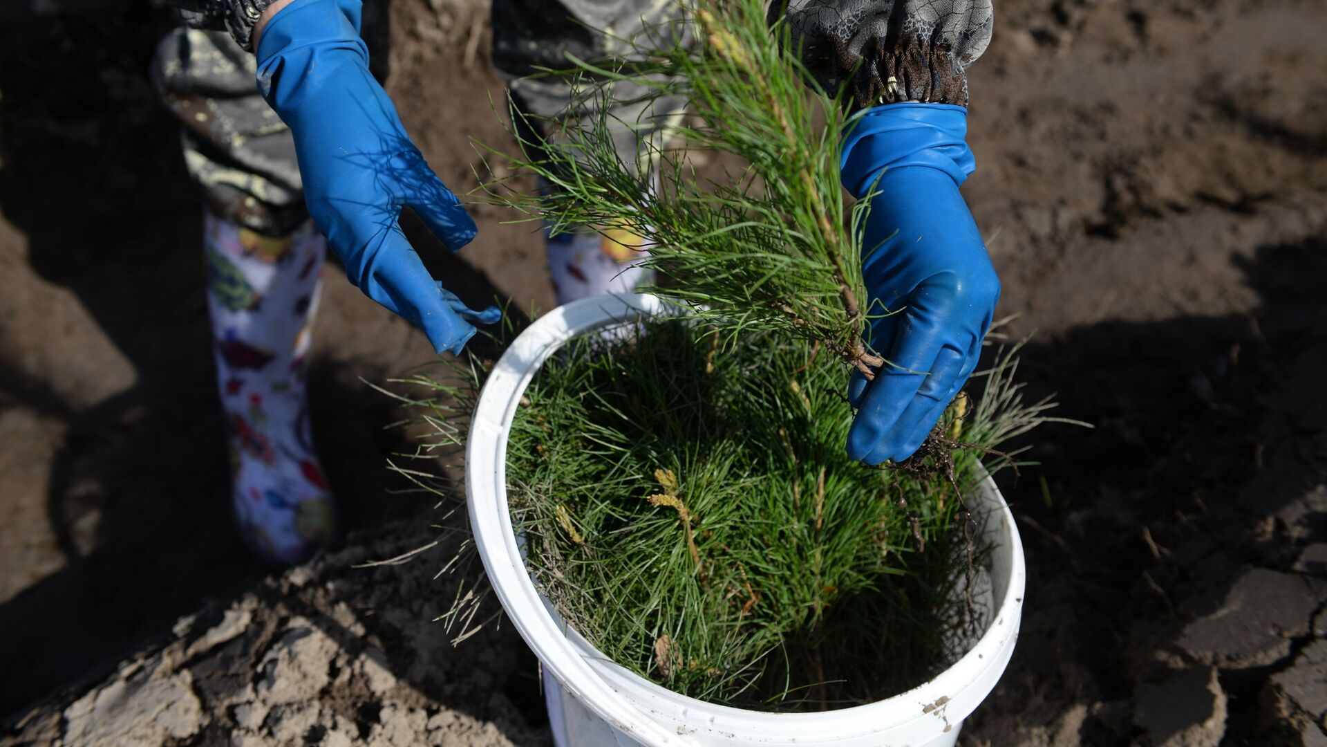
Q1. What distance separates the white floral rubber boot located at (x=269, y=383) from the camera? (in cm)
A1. The camera is separated from the white floral rubber boot located at (x=269, y=383) by 91.4 cm.

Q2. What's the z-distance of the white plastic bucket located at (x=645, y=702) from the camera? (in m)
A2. The white plastic bucket located at (x=645, y=702) is at a depth of 0.507 m.

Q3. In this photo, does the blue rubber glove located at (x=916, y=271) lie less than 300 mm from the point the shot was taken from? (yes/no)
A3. no

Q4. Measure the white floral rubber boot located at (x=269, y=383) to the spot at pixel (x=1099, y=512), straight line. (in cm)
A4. Straight-line distance, the white floral rubber boot located at (x=269, y=383) to the spot at pixel (x=1099, y=512): 61.7 cm.

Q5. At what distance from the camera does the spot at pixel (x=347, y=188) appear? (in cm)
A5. The camera is separated from the spot at pixel (x=347, y=188) by 57.2 cm.

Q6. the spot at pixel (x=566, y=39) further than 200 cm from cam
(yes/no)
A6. no

